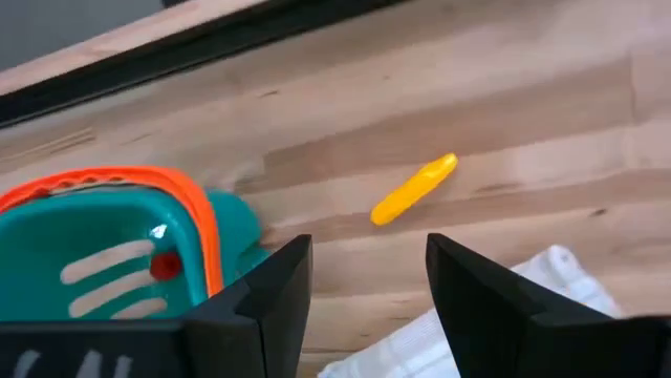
> I need the actual distance from the spot at column 405, row 133 to the spot at column 238, row 66, not the on-screen one. Use cm. Number only.
12.5
> What distance separates the spot at column 655, row 203 from the camera? Use cm. Number only.
19.5
> Identify whichever of the spot at column 191, row 36 and the spot at column 214, row 250 lies farther from the camera.
spot at column 191, row 36
